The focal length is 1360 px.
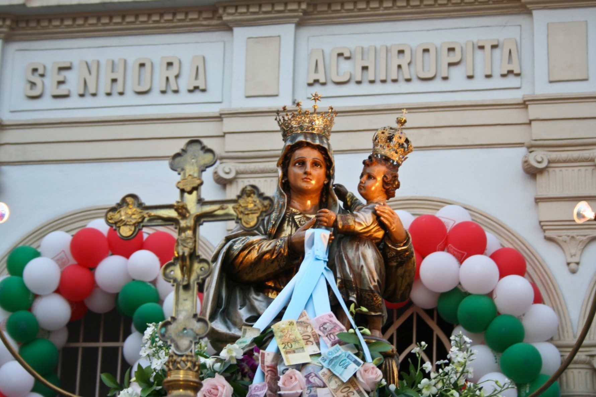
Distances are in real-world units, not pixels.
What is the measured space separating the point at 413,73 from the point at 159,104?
2.24 metres

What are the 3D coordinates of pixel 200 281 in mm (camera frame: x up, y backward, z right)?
(-341, -5637, -402)

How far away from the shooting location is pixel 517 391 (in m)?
9.44

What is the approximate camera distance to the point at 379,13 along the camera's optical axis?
11820 millimetres

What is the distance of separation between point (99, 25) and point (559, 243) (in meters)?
4.57

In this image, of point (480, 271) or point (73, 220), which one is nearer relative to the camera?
point (480, 271)

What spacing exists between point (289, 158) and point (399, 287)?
2.81 feet

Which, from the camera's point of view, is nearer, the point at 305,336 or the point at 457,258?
the point at 305,336

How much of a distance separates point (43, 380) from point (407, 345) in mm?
5137

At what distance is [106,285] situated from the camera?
33.3 ft

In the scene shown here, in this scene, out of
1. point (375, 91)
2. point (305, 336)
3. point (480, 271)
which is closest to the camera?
point (305, 336)

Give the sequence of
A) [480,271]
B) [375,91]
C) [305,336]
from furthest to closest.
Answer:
1. [375,91]
2. [480,271]
3. [305,336]

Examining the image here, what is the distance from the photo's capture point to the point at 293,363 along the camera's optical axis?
577 centimetres

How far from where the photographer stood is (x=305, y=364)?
5.78 metres

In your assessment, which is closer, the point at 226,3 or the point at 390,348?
the point at 390,348

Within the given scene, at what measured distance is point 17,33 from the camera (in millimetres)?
12484

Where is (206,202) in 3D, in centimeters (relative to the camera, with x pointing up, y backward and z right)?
(-2, -590, -40)

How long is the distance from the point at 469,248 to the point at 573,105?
6.62 feet

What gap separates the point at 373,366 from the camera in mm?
5699

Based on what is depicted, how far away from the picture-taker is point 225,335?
20.8ft

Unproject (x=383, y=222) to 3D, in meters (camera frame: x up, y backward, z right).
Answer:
(-0.11, -6.54, 0.41)

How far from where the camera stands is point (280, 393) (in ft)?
18.6

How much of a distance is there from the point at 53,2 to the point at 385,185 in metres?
6.28
